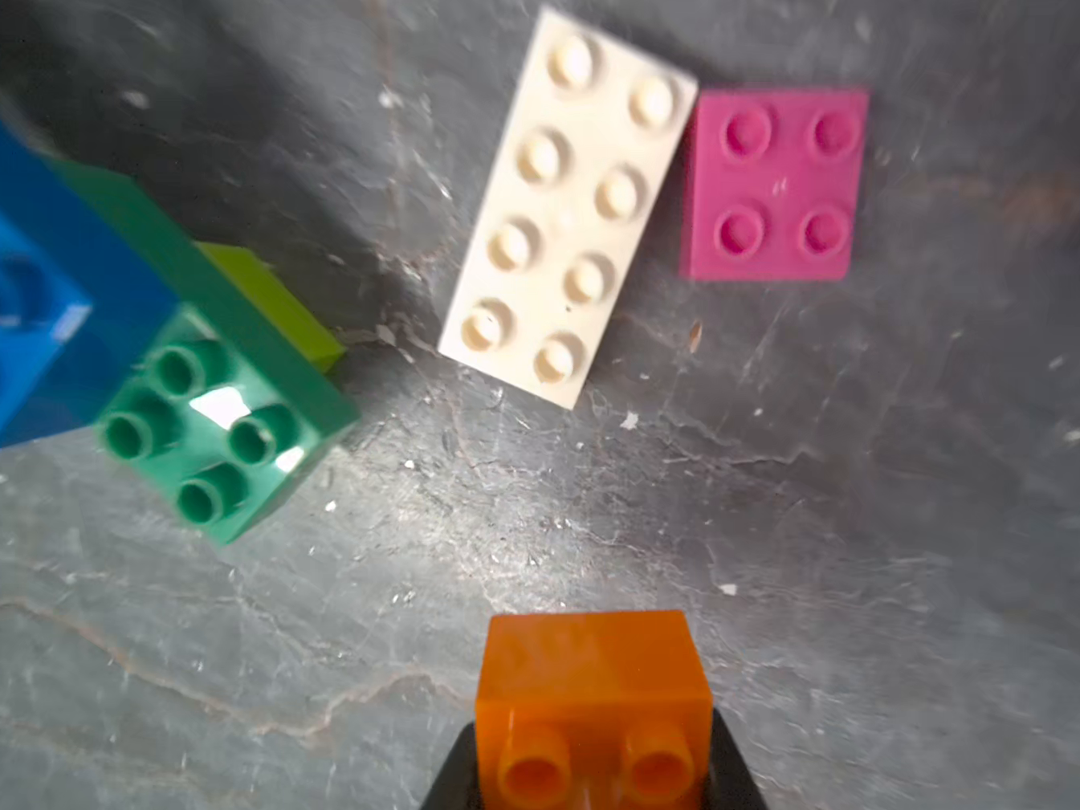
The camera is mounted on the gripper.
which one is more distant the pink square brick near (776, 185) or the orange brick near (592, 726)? The pink square brick
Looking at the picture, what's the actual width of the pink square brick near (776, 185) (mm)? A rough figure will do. 34 mm
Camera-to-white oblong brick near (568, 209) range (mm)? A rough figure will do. 110 mm
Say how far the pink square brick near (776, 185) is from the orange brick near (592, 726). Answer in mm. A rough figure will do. 98 mm
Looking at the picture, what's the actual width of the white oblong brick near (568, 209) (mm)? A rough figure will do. 33 mm
